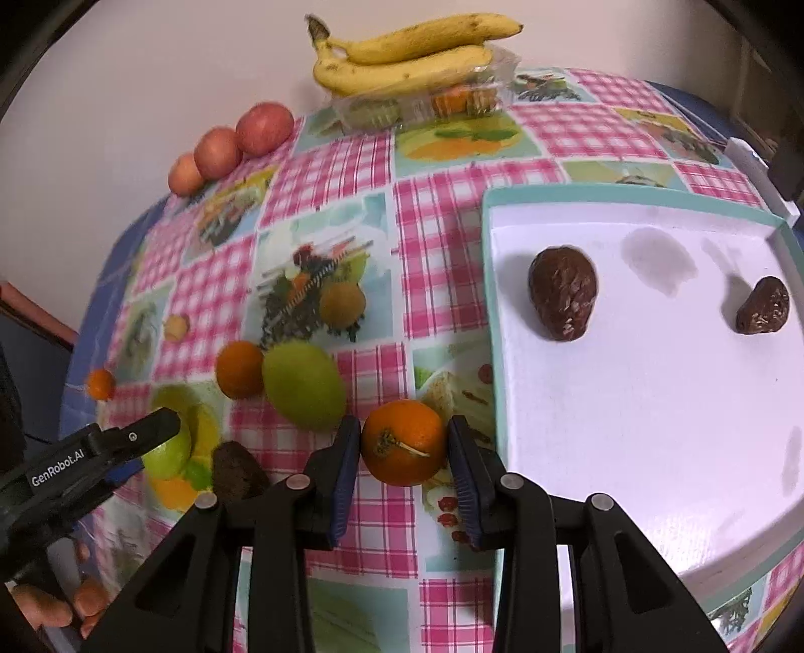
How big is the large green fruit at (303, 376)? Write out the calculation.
Real size ≈ 4.5 cm
Endpoints: (297, 340), (312, 430)
Apparent size = √((312 − 297)² + (430 − 340)²) = 91 px
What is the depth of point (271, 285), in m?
0.210
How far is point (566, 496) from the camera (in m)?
0.111
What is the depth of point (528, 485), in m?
0.074
